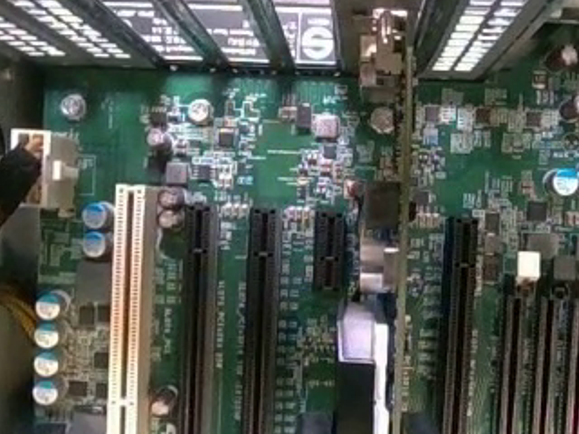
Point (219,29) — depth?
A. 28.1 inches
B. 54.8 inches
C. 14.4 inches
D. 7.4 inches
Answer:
D.
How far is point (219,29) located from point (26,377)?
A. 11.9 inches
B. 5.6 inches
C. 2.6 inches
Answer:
B.
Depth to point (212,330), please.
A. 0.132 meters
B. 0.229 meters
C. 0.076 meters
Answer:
B.
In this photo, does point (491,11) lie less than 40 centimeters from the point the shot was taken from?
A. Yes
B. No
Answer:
A.
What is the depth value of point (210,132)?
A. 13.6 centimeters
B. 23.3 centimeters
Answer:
B.
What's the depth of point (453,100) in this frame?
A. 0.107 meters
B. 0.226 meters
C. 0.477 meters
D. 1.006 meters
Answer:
B.
